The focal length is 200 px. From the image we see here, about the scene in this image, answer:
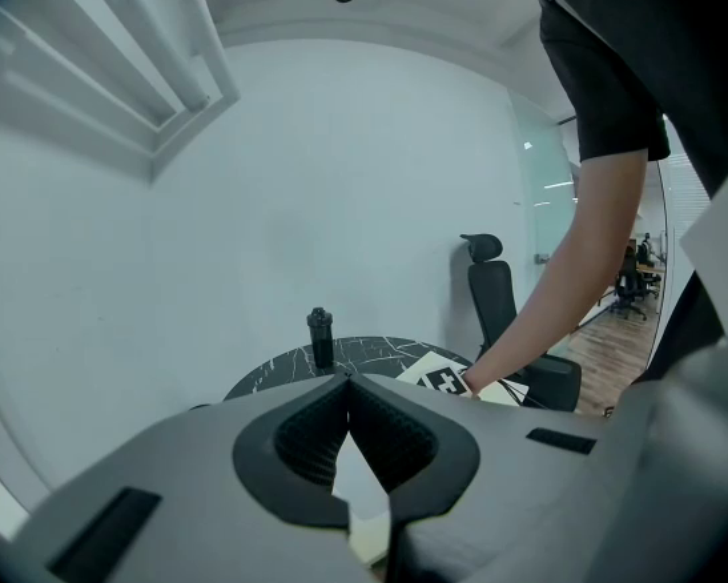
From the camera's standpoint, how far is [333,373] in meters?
0.644

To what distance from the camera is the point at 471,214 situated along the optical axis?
44.28 inches

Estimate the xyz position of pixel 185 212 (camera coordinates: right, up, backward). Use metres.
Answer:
(-0.893, 0.394, -0.750)

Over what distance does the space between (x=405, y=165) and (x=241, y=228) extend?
0.913m

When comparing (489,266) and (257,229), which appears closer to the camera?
(257,229)

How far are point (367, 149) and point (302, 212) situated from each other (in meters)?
0.482

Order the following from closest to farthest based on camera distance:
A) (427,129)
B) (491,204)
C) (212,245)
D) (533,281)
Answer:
(212,245)
(427,129)
(491,204)
(533,281)

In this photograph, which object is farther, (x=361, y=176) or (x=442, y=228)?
(x=442, y=228)

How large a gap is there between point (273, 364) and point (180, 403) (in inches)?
36.98

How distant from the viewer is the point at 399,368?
656 millimetres

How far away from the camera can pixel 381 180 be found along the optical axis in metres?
0.959

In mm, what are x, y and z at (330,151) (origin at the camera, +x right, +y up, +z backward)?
(-159, 707, -871)

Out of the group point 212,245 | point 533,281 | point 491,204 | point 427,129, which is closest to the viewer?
point 212,245

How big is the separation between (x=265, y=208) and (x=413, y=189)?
0.774m

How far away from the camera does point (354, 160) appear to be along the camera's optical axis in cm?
90.8

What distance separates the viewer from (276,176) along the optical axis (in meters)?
0.833

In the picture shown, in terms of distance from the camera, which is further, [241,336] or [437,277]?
[437,277]

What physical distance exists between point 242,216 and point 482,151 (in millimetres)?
1516

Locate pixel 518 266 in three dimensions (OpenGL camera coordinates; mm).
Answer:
(1139, 169, -1293)

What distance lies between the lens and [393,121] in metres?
0.913

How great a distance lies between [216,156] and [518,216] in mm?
1939

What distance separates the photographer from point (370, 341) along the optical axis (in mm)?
860

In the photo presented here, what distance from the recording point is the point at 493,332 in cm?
96.2
